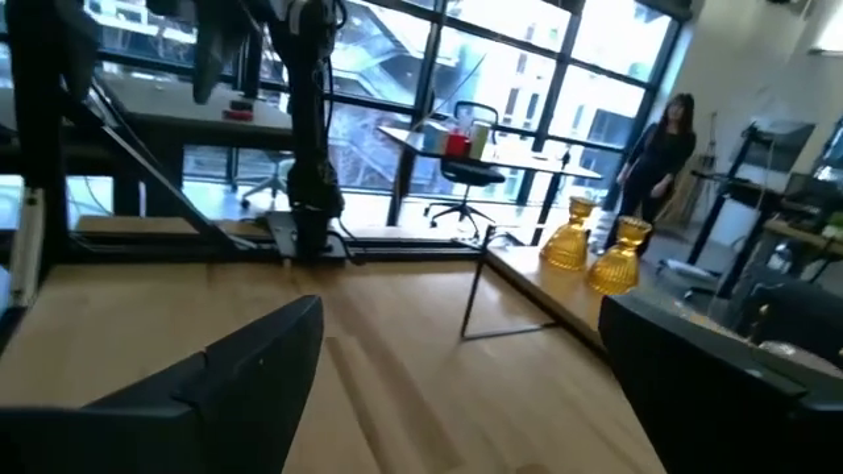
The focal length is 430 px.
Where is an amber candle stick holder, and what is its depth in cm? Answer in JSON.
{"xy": [613, 274], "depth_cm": 53.4}
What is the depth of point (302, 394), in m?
0.092
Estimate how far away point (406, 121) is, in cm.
408.7
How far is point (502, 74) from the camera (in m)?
4.375
